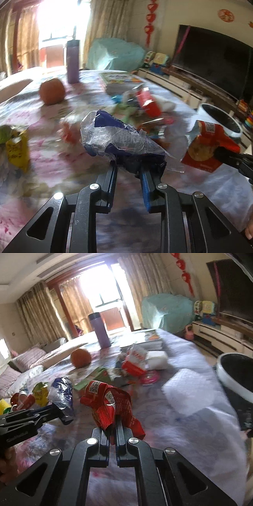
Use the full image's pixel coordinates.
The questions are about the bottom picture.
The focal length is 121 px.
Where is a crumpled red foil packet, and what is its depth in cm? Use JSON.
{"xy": [109, 406], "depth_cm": 11.3}
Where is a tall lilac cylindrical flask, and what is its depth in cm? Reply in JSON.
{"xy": [101, 330], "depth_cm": 55.7}
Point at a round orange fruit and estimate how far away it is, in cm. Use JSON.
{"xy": [80, 358], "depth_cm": 47.6}
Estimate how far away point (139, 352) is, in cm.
27.9
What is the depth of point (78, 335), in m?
2.695
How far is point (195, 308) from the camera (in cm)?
113.7
